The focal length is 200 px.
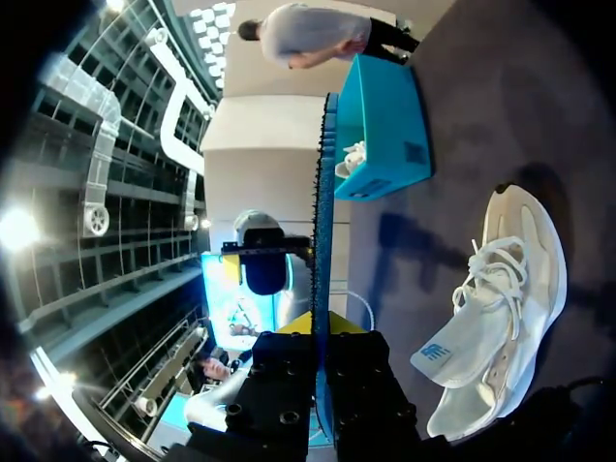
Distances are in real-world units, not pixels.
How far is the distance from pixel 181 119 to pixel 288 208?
587.3 centimetres

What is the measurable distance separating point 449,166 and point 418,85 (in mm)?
223

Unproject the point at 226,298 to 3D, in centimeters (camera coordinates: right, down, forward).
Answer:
(-75.1, 60.7, 167.8)

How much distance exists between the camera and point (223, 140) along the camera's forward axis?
1.53 meters

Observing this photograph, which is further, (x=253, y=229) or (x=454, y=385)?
(x=253, y=229)

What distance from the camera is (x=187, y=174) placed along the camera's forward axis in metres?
5.83

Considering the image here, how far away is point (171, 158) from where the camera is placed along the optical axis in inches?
183.13

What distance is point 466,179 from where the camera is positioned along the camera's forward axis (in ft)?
0.79

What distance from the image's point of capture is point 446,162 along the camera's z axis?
283 mm

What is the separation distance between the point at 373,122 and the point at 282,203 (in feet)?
5.18

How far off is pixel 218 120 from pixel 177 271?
6.21 metres

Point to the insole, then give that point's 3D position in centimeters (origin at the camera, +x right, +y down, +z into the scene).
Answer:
(323, 222), at (0.6, -0.3, 8.1)

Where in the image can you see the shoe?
(492, 298)

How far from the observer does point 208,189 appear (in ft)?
5.65

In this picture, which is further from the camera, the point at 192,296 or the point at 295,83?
the point at 192,296

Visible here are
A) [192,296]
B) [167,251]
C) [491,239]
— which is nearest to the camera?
[491,239]

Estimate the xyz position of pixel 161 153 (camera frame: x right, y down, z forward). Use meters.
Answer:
(-4.292, -2.262, 4.485)

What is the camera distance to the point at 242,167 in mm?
1647

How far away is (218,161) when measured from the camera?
1.60 m
